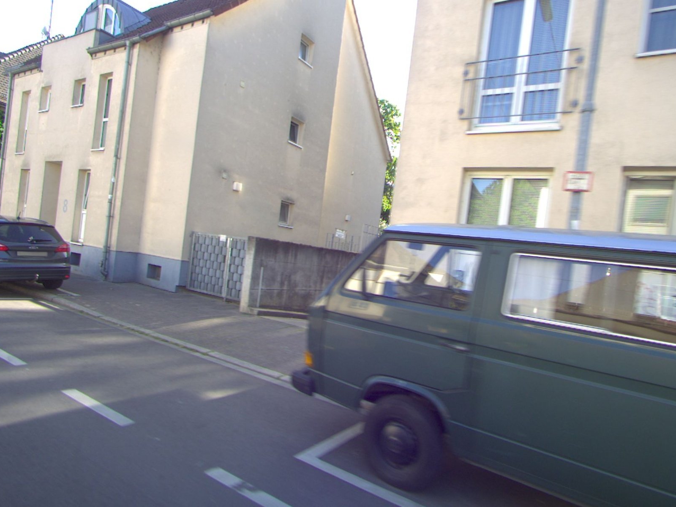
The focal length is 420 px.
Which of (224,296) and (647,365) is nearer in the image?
(647,365)

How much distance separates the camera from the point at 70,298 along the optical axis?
8853mm

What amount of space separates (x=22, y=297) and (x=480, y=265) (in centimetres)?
945

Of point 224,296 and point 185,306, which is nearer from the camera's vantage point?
point 185,306

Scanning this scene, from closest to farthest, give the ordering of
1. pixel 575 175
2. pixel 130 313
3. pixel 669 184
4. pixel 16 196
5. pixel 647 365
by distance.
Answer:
1. pixel 647 365
2. pixel 575 175
3. pixel 669 184
4. pixel 130 313
5. pixel 16 196

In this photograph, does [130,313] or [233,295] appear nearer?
[130,313]

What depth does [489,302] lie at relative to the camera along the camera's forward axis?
8.62ft

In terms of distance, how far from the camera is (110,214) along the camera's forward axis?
11892 millimetres

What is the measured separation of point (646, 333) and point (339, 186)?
593 inches

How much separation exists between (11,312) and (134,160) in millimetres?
5837

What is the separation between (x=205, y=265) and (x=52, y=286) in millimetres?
3252

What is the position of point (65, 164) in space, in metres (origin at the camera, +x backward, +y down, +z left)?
(-13.56, -2.68, 8.52)

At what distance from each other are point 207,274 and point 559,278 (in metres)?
9.59

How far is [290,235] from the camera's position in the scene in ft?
48.0

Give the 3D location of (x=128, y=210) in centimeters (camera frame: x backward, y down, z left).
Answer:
(-1193, -114, 582)

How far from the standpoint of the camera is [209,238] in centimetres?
1094

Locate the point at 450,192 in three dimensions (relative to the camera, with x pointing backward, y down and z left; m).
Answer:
(-6.56, -0.93, -1.78)

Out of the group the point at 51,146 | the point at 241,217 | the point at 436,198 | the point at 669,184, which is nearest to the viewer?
the point at 669,184

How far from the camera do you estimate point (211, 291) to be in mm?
10753

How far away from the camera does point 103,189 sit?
40.2ft

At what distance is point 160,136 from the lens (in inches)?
472

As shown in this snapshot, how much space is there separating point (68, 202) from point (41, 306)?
6.38 m

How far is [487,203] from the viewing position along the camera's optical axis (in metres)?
6.58
